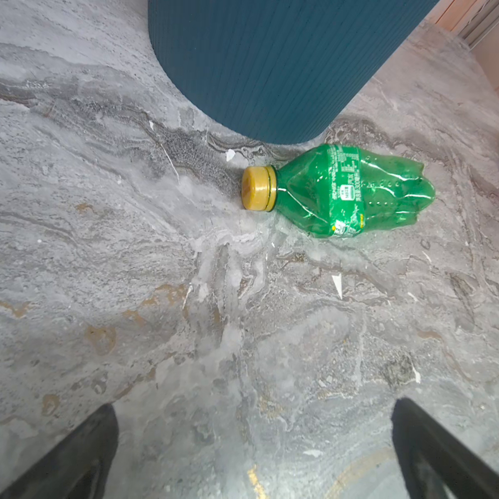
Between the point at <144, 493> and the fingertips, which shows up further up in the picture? The fingertips.
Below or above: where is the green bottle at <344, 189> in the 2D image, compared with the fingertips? Above.
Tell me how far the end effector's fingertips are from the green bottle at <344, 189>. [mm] 169mm.
